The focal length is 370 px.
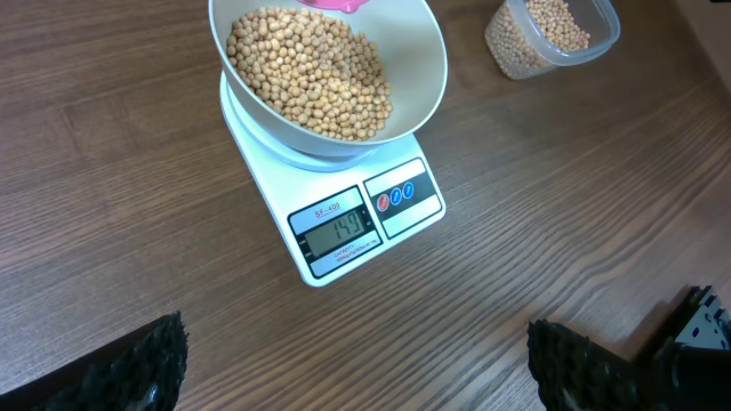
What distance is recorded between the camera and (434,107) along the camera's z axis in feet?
0.842

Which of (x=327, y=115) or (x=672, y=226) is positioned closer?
(x=327, y=115)

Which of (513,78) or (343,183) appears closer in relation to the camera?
(343,183)

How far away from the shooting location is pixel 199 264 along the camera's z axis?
0.271m

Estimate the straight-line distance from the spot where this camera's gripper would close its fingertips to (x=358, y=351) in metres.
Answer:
0.220

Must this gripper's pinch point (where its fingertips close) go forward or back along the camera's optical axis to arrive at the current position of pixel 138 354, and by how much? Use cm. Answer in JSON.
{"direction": "back", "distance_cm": 1.9}

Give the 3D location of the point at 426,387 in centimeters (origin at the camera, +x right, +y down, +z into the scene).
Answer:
(5.1, 15.4, 31.4)

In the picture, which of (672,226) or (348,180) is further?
(672,226)

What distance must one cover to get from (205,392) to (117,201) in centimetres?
14.7

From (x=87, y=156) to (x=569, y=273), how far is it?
46.4 cm

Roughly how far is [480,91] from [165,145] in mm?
334

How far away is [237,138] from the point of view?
0.940 ft

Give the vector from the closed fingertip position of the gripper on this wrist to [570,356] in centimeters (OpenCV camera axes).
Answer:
(4.7, 0.0, -1.3)

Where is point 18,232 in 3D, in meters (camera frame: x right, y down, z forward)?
(-0.224, 0.016, 0.236)

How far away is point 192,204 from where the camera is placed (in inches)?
11.03

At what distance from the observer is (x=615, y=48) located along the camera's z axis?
1.870 ft

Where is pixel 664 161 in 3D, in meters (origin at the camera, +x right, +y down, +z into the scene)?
(0.439, -0.067, 0.540)

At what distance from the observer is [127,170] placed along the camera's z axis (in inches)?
10.59

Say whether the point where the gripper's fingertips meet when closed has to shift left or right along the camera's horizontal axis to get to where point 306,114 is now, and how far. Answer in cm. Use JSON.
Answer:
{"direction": "left", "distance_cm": 4.1}

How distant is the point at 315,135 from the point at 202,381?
186 mm

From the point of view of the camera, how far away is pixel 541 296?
387 mm

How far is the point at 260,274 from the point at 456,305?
0.180 m

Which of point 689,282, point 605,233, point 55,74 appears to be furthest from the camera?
point 689,282

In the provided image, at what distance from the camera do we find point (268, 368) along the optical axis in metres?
0.271

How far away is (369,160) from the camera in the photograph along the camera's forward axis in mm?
322

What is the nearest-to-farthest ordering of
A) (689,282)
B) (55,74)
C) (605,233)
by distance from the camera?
(55,74) < (605,233) < (689,282)

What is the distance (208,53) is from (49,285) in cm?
21.1
